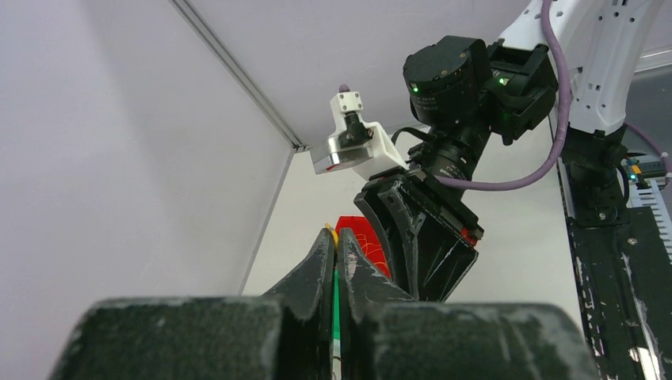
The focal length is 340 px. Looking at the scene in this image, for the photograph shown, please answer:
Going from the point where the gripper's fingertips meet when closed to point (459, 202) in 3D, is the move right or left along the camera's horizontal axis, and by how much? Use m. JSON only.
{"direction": "right", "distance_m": 0.100}

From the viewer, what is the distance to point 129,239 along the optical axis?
0.667 m

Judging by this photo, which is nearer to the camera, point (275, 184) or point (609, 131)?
point (609, 131)

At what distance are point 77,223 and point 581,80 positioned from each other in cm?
83.7

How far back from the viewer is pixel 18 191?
0.532 metres

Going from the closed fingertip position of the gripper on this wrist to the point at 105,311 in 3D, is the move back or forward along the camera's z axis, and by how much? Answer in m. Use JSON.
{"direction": "back", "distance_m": 0.116}

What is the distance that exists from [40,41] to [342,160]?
25.35 inches

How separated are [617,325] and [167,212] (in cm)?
82.2

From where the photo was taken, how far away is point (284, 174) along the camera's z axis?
108.0 centimetres

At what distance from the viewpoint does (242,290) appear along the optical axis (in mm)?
878

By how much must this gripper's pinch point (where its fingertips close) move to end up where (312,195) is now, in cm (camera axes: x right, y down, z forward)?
(-7.7, -0.7, 79.4)

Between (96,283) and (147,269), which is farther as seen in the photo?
(147,269)

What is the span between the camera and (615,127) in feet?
1.582

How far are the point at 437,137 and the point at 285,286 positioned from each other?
26.2 cm

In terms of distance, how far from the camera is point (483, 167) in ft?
2.401

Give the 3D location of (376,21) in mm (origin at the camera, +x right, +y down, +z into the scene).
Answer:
(79, -385, 774)

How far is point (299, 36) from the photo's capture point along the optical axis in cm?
84.2

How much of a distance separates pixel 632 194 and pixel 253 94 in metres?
0.908

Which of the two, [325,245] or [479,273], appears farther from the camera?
[479,273]

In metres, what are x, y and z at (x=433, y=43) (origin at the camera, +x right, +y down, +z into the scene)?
(0.213, -0.341, 0.785)

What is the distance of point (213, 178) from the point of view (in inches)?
33.80

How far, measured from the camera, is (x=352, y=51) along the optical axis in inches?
33.39

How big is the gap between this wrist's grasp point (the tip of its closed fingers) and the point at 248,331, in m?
0.118

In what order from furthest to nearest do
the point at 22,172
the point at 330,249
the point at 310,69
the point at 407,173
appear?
the point at 310,69
the point at 22,172
the point at 407,173
the point at 330,249

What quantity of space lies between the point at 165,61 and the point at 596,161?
0.867 m

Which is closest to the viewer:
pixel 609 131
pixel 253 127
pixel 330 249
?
pixel 330 249

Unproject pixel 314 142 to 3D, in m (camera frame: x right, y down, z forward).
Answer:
(-0.091, -0.161, 1.148)
